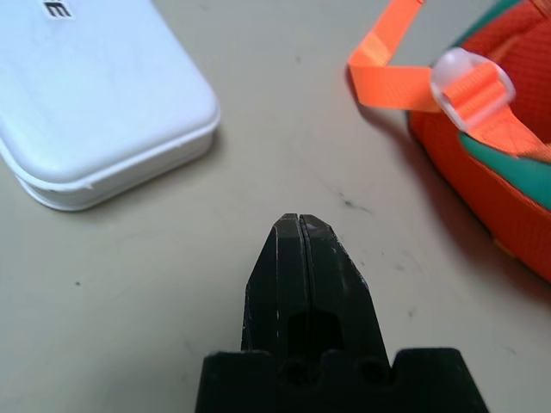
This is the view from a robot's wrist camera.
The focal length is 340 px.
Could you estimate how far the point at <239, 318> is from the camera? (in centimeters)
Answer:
14.7
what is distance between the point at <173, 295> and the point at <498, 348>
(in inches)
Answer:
7.4
